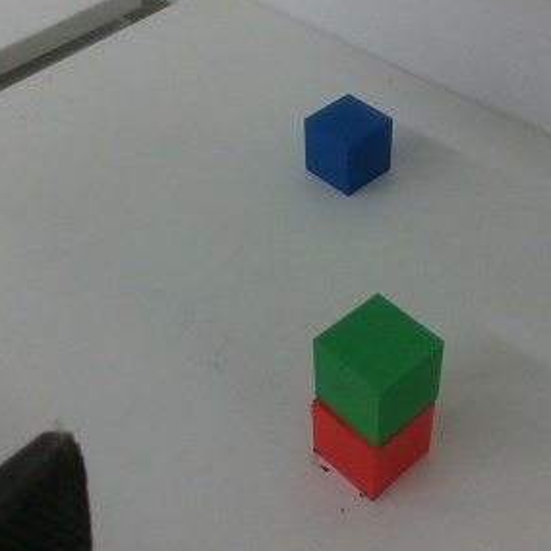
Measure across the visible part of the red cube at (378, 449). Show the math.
True span ~ 6.5 cm
Endpoints: (314, 447), (424, 452)
Apparent span = sqrt((424 - 314)**2 + (452 - 447)**2) = 110 px
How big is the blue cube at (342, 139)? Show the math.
True span ~ 7.9 cm
Endpoints: (308, 116), (388, 170)
Apparent span = sqrt((388 - 308)**2 + (170 - 116)**2) = 97 px
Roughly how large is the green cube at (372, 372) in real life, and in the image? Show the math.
True span ~ 6.5 cm
Endpoints: (338, 412), (416, 322)
Apparent span = sqrt((416 - 338)**2 + (412 - 322)**2) = 119 px
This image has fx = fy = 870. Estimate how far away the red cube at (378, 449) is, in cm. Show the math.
Distance from the camera = focal length * true span / apparent span = 870 * 6.5 / 110 = 51.4 cm
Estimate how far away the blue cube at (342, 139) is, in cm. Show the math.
Distance from the camera = focal length * true span / apparent span = 870 * 7.9 / 97 = 70.9 cm
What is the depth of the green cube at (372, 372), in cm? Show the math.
Distance from the camera = focal length * true span / apparent span = 870 * 6.5 / 119 = 47.5 cm
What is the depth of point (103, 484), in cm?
52.0
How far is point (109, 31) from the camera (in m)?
0.918
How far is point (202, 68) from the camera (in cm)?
80.9
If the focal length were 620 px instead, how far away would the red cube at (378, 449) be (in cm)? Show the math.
Distance from the camera = focal length * true span / apparent span = 620 * 6.5 / 110 = 36.6 cm
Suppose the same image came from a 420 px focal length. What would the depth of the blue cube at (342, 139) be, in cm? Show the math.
Distance from the camera = focal length * true span / apparent span = 420 * 7.9 / 97 = 34.2 cm
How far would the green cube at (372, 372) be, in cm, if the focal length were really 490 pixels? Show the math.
Distance from the camera = focal length * true span / apparent span = 490 * 6.5 / 119 = 26.8 cm
